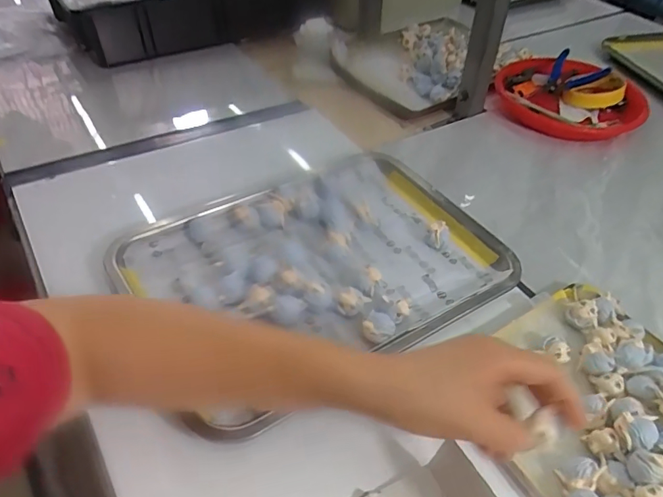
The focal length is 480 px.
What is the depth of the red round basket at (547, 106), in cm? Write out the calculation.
Edges: (493, 85), (650, 114)
True size ≈ 24.4 cm
Size in pixels = sqrt((650 - 493)^2 + (114 - 85)^2) = 160 px
Depth = focal length * true size / size in pixels = 480 * 24.4 / 160 = 73.2 cm
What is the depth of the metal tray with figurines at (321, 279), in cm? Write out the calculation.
Edges: (184, 424), (511, 250)
True size ≈ 36.9 cm
Size in pixels = sqrt((511 - 184)^2 + (424 - 250)^2) = 370 px
Depth = focal length * true size / size in pixels = 480 * 36.9 / 370 = 47.9 cm
